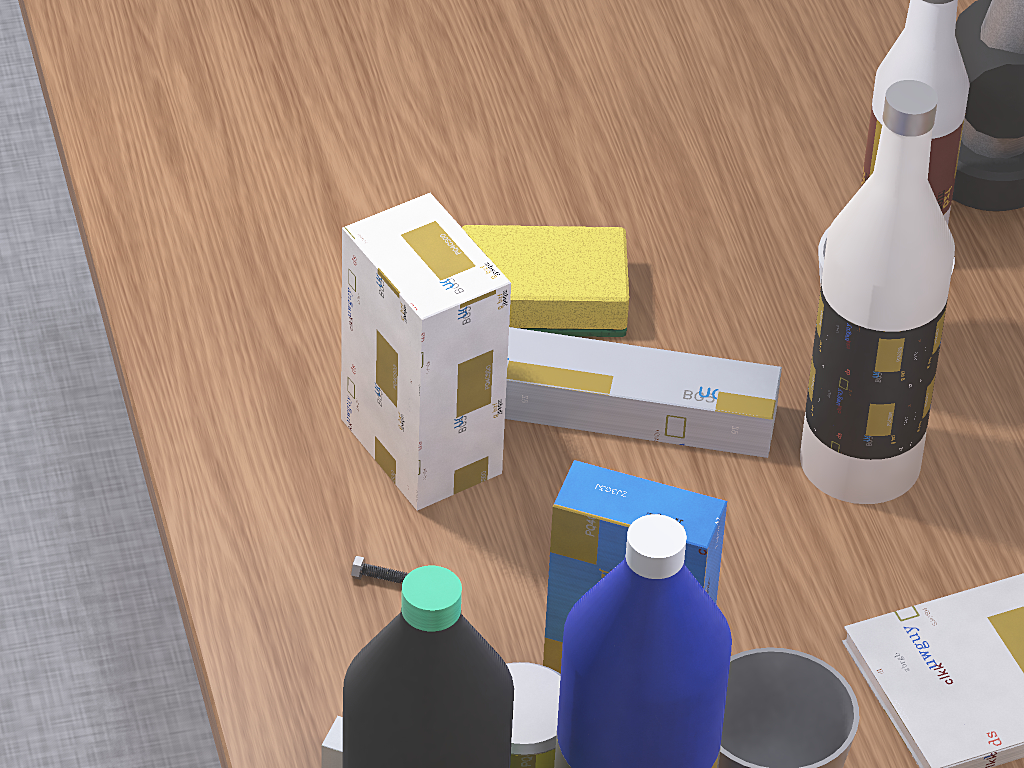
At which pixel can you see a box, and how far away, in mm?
[641, 392], 2458 mm

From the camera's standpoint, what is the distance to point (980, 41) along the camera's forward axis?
2.58 m

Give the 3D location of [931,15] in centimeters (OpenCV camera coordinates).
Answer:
(26.2, -23.0, 246.3)

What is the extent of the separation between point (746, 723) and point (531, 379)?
0.31m

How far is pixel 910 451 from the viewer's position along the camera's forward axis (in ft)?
7.96

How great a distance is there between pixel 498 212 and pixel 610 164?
0.298 feet

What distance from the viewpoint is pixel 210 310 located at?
2548 mm

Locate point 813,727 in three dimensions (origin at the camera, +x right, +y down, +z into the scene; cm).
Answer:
(17.2, 19.6, 224.7)

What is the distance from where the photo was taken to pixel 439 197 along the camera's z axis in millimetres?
2631

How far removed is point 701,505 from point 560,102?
0.57 meters

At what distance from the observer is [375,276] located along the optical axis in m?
2.35

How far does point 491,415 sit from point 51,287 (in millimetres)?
1429

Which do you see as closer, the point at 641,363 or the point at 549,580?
the point at 549,580

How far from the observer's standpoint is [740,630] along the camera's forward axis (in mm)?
2370

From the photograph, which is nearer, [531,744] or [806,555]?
[531,744]

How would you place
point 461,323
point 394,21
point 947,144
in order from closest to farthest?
point 461,323 < point 947,144 < point 394,21

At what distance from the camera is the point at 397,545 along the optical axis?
2.41 meters

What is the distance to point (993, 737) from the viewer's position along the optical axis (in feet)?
7.54
